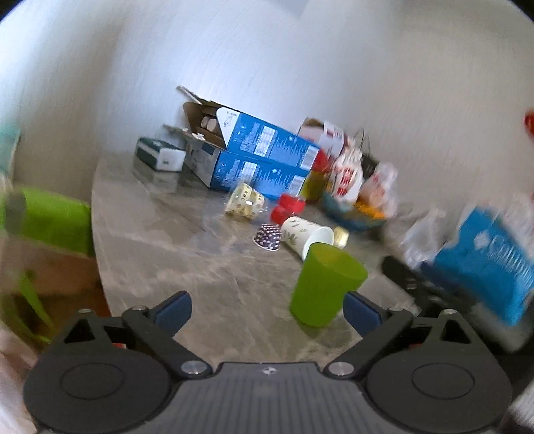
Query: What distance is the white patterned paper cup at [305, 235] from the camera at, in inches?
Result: The white patterned paper cup at [305, 235] lies at roughly 16.0 inches from the camera.
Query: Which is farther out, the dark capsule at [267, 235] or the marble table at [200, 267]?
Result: When the dark capsule at [267, 235] and the marble table at [200, 267] are compared by camera distance, the farther is the dark capsule.
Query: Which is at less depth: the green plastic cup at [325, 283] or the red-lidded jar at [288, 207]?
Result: Between the red-lidded jar at [288, 207] and the green plastic cup at [325, 283], the nearer to the camera turns out to be the green plastic cup.
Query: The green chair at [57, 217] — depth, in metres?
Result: In camera coordinates, the green chair at [57, 217] has a depth of 0.303 metres.
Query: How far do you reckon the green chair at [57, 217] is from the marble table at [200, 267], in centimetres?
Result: The green chair at [57, 217] and the marble table at [200, 267] are 27.1 centimetres apart.
